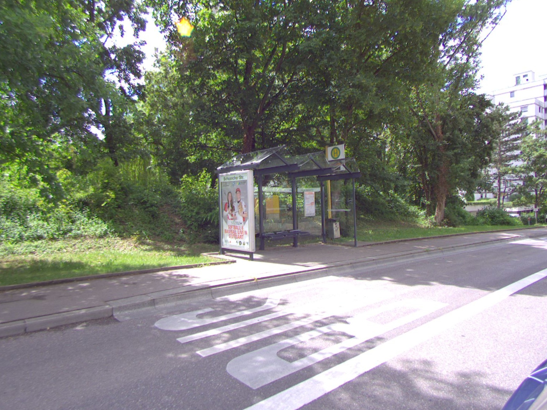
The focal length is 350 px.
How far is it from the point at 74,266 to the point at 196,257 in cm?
331

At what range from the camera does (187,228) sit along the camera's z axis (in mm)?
13744

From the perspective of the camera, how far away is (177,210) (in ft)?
47.7

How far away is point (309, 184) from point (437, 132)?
889 cm

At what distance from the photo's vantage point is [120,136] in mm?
18636

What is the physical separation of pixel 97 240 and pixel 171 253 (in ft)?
8.66

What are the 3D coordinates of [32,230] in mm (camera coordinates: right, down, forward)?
(-7215, 735, 10243)

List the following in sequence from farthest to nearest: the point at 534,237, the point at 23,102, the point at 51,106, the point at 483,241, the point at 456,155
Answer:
the point at 456,155, the point at 534,237, the point at 483,241, the point at 23,102, the point at 51,106

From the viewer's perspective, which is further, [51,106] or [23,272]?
[23,272]

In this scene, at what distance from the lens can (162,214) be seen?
45.1 feet

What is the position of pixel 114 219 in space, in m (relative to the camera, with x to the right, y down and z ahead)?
(-5.67, 0.49, 12.35)

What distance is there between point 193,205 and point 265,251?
4.19 metres

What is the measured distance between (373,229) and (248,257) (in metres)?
11.0

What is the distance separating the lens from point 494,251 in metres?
12.4

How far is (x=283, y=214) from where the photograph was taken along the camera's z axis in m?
18.3

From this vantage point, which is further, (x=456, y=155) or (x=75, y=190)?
(x=456, y=155)

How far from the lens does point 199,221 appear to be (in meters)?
13.5

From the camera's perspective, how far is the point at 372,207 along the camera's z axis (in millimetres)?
23673

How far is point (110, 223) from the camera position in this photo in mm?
11940

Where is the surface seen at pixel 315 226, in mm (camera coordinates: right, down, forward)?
(1869, 934, 16051)

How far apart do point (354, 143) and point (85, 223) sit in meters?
14.8

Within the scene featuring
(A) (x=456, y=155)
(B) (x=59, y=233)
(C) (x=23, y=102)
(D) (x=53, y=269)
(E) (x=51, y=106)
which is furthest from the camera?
(A) (x=456, y=155)

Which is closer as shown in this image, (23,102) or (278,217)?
(23,102)
